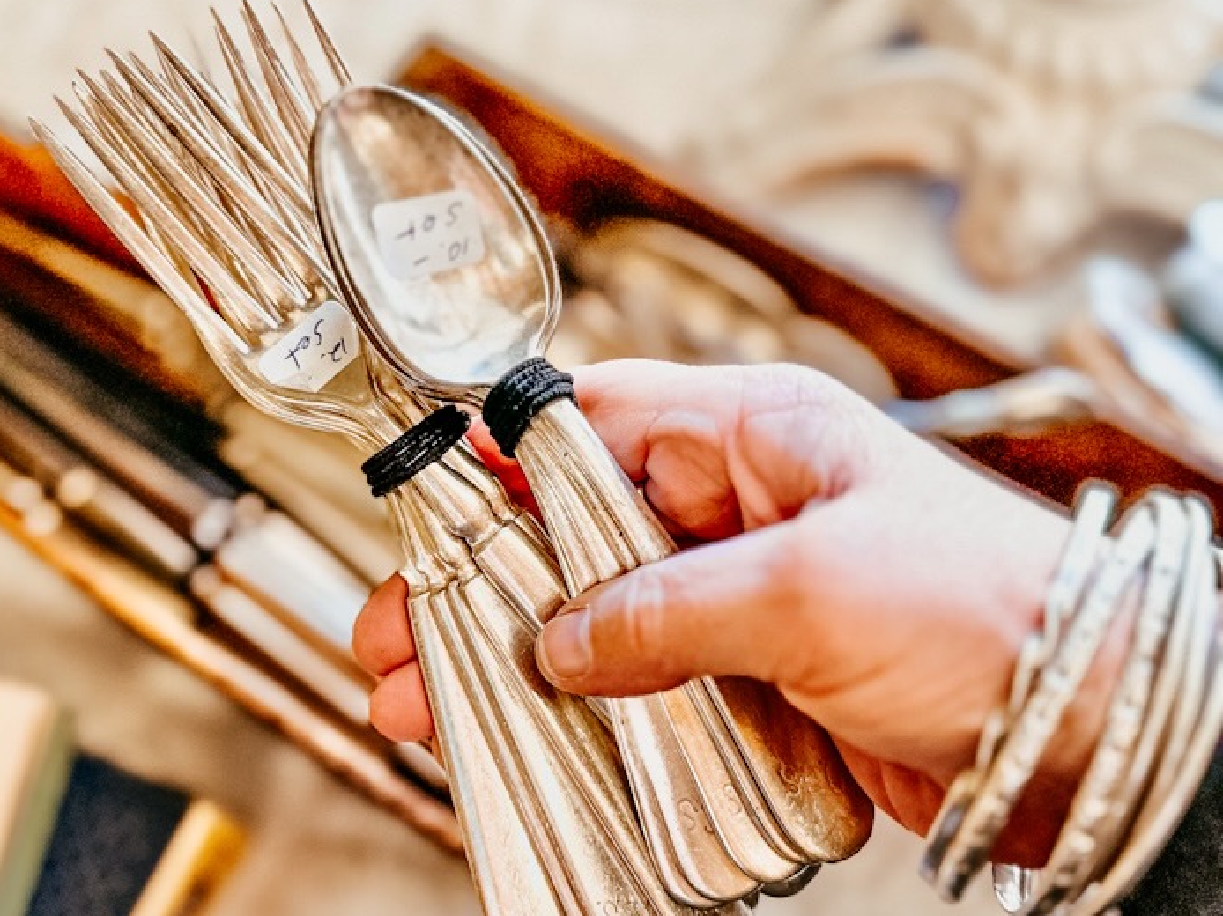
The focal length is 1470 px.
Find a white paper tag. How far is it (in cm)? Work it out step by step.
Position in the image: (429, 233)
Endpoints: (378, 240), (480, 226)
Span in the image = sqrt((480 - 378)^2 + (240 - 226)^2) = 103 px
Physical span: about 1.7 cm
Depth = focal length * physical span / span in the image = 1470 * 1.7 / 103 = 24.3 cm
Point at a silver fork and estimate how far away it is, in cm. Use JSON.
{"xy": [448, 522], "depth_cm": 24.1}
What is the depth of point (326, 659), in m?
0.295
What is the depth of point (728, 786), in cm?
22.2
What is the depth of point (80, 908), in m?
0.294
